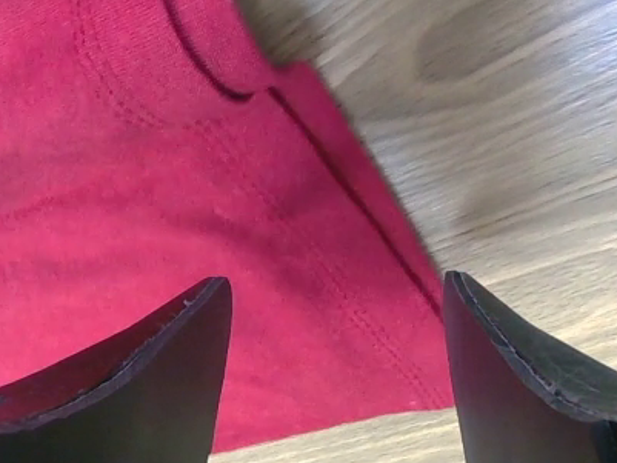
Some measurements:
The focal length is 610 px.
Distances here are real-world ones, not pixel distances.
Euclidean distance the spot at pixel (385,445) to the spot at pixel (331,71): 0.148 m
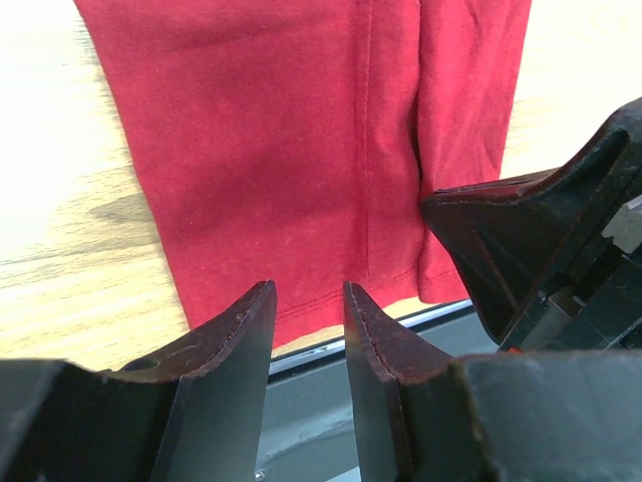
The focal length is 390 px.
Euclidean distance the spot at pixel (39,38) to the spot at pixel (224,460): 0.150 m
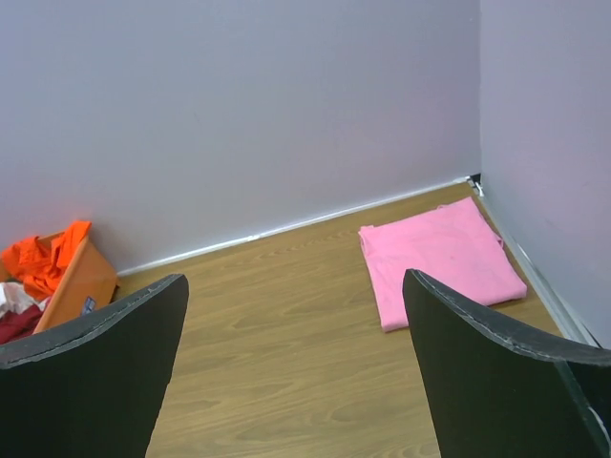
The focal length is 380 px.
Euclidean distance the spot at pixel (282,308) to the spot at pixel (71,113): 0.545 m
